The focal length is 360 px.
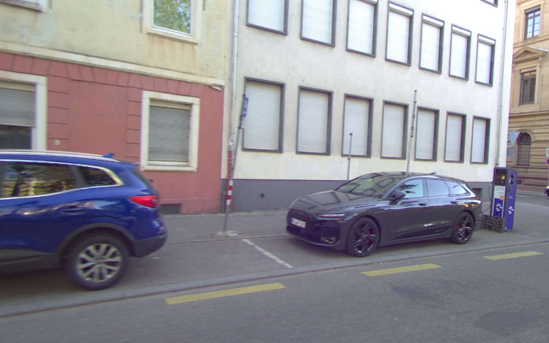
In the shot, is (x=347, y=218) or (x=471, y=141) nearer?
(x=347, y=218)

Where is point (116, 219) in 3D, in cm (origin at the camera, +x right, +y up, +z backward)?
(-196, -58, -463)

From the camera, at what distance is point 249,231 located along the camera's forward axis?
7.98 meters

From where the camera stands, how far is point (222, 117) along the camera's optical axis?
10147mm

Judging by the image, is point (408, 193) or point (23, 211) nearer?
point (23, 211)

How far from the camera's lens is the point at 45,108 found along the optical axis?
8083 millimetres

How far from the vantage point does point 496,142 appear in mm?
16396

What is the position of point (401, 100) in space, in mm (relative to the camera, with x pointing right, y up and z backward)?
(4872, 2596, -13423)

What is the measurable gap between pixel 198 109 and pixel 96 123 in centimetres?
247

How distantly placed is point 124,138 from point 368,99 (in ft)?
26.6

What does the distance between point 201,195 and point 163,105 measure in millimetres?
2472

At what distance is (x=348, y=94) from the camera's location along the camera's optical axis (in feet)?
40.5

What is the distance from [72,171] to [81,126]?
4.54 meters

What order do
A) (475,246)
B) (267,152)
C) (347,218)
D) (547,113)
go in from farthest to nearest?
(547,113) > (267,152) > (475,246) > (347,218)

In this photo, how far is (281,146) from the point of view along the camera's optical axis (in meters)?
11.1

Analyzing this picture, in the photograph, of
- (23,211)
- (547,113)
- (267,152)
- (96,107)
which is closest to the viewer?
(23,211)

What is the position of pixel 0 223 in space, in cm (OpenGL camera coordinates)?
(-294, -54, -406)

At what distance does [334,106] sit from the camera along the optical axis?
11963mm

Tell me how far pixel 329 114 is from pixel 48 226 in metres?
9.10

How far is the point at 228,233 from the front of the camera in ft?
25.4

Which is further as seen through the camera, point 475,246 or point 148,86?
point 148,86

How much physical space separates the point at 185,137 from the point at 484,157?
13.7 metres

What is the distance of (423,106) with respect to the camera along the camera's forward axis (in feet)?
46.4
